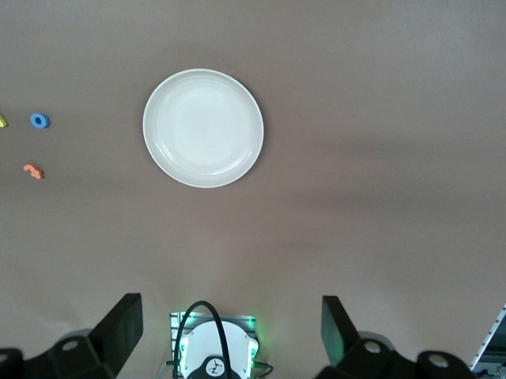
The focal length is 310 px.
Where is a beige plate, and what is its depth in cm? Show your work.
Location: (203, 128)
Opposite edges: (142, 128), (264, 128)
Span in pixels = 264 - 142 = 122 px
Physical span ≈ 20.1 cm
Distance = focal length * physical span / span in pixels = 310 * 20.1 / 122 = 51.1 cm
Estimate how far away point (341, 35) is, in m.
0.47
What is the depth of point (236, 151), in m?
0.54
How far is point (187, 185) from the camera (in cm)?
57.1
